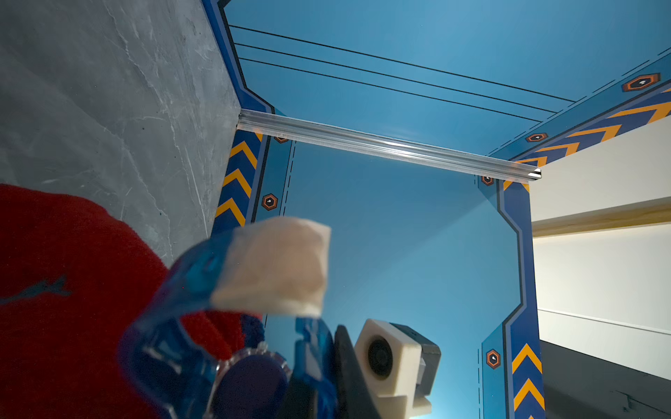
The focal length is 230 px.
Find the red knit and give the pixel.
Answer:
(72,290)

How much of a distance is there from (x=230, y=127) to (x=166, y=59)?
0.854ft

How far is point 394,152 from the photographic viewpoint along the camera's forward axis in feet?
2.408

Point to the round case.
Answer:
[251,384]

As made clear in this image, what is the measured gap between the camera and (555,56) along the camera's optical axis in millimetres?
414

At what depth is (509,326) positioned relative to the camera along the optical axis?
67.7 cm

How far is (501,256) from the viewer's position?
0.721 m

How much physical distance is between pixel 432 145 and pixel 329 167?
330 millimetres

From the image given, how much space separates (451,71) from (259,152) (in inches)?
20.52

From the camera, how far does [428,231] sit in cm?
71.0

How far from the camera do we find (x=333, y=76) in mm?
537

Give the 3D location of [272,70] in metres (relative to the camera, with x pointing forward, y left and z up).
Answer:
(0.544, 0.129, 0.293)

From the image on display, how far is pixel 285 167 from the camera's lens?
2.301ft

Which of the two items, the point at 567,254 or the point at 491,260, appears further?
the point at 567,254

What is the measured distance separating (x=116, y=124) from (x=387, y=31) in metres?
0.427

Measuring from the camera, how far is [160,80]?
0.304m

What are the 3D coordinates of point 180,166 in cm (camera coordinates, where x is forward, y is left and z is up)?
(38.2, 23.9, 6.0)

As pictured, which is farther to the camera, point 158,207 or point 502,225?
point 502,225

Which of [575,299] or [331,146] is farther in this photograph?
[575,299]

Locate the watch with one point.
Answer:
(196, 276)
